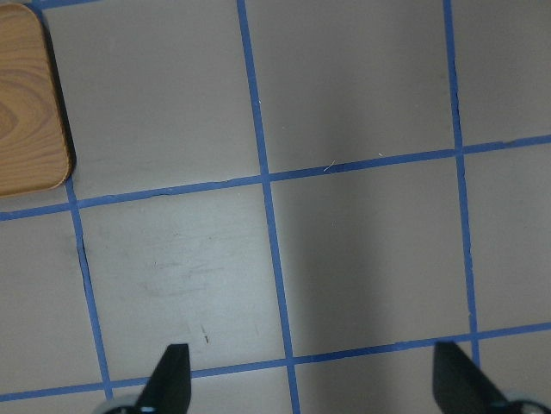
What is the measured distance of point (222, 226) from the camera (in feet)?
1.63

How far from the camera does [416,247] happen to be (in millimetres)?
501

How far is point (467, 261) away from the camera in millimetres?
503

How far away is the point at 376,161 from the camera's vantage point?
19.27 inches

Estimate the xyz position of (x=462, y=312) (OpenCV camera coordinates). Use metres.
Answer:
(0.235, 0.136, 0.510)

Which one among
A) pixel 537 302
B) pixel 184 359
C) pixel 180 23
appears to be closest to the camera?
pixel 184 359

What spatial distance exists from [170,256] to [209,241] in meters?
0.05

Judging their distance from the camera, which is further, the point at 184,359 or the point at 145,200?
the point at 145,200

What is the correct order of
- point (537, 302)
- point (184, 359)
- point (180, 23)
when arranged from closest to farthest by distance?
point (184, 359) < point (180, 23) < point (537, 302)

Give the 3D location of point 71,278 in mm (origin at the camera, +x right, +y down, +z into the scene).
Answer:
(-264, 91, 504)

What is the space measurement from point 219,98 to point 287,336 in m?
0.31

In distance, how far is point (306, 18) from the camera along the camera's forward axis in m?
0.47

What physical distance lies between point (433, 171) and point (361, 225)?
0.11 m

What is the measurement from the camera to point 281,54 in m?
0.48

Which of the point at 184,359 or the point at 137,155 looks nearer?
the point at 184,359

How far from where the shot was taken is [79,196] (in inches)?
19.39

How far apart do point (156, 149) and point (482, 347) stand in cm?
48.5

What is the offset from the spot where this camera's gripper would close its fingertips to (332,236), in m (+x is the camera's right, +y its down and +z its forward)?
(0.055, -0.020, 0.339)

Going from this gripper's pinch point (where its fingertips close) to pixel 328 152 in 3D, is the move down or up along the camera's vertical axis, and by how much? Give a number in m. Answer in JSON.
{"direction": "up", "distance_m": 0.125}

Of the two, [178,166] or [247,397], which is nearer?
[178,166]

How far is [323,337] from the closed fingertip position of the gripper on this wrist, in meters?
0.37

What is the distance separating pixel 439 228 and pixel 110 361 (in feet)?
1.49

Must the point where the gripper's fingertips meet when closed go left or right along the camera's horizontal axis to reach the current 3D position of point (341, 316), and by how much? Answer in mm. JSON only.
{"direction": "right", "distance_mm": 68}

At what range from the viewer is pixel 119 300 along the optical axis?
50.7 cm

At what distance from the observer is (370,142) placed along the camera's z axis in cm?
48.7

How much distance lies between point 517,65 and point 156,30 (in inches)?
17.13

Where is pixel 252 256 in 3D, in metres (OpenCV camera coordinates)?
(-0.033, 0.063, 0.502)
